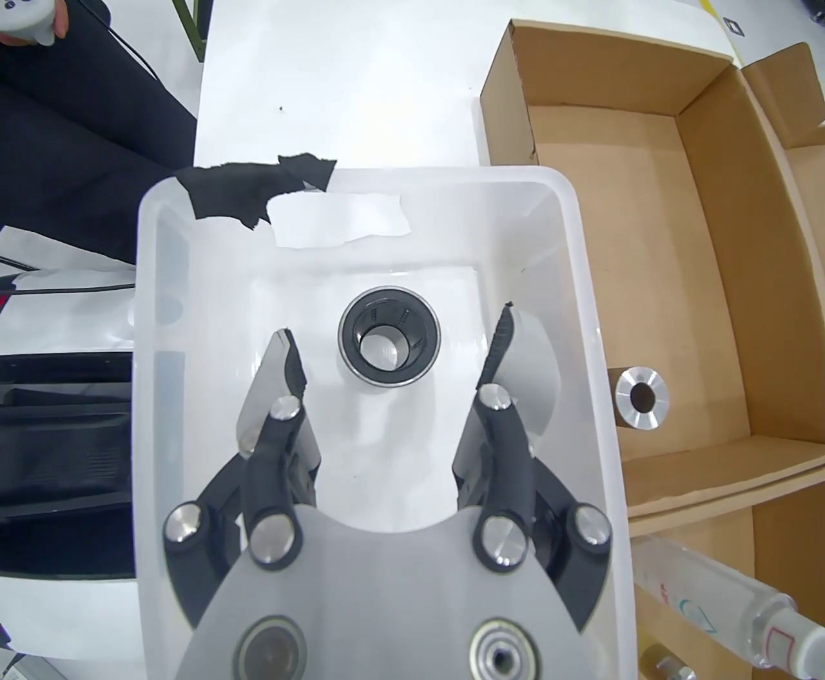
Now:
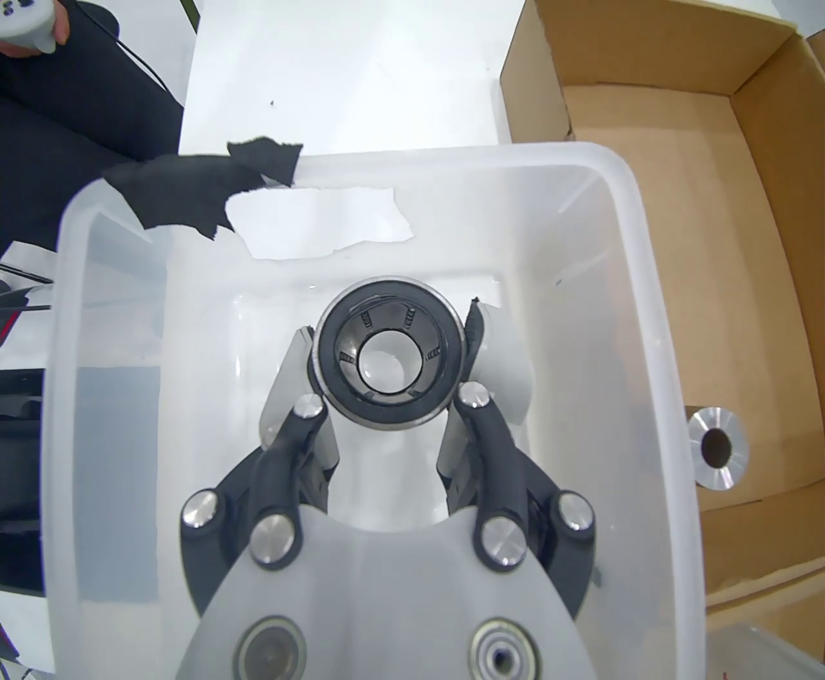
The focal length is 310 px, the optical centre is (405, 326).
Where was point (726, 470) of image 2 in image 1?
[651, 414]
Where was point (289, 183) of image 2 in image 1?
[324, 188]
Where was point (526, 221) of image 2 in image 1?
[499, 221]
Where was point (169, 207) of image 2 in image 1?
[224, 202]
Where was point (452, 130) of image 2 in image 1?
[439, 141]
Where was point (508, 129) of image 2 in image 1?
[485, 141]
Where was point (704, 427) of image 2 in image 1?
[631, 382]
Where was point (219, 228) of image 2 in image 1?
[260, 221]
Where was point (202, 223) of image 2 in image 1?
[247, 216]
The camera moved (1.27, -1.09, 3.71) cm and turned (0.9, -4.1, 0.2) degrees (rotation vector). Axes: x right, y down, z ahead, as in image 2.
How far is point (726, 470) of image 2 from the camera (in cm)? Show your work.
Same point in image 1: (651, 414)
Lens distortion: too large to triangulate
Estimated depth ~ 12.7 cm
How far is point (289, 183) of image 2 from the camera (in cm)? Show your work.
Same point in image 1: (324, 188)
Lens distortion: small
Without the rotation = (324, 188) rotated by (-0.9, 4.1, -0.2) degrees = (347, 196)
Parallax in x = 347 - 289 = 58 px
Pixels from centre = 347 - 405 = -58 px
Depth = (focal length * move right - pixels from centre * move ahead) / parallax = (310 * 1.27 - (-58) * 3.71) / 58 = (393.7 - (-215.18)) / 58 = 608.88 / 58 = 10.5 cm
